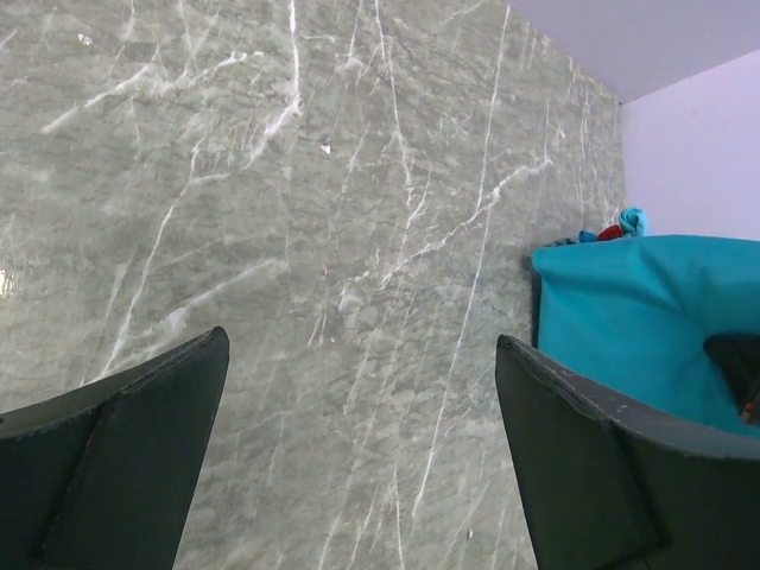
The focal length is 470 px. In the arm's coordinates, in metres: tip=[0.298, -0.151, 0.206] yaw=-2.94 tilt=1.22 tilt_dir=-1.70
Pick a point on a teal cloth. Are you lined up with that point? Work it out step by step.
Teal cloth: pixel (632, 308)
Spot straight below the gripper: (170, 362)
Offset right in the image ≈ 0.398 m
Offset up in the image ≈ 0.067 m
Image right, in the arm's axes = (cos(yaw), sin(yaw)) = (cos(-2.94), sin(-2.94)) = (-0.980, -0.200)
Image up, in the arm's axes = (-sin(yaw), cos(yaw)) = (0.200, -0.980)
Move = offset right · image right + offset up · image up = 0.398 · (-0.980, -0.200) + 0.067 · (0.200, -0.980) = (-0.377, -0.145) m
Target = tip + move = (0.298, -0.151) + (-0.377, -0.145) = (-0.079, -0.296) m
Distance to move = √((-0.377)² + (-0.145)²) = 0.404 m
Lined up (within 0.02 m)? 0.404 ≥ 0.02, so no
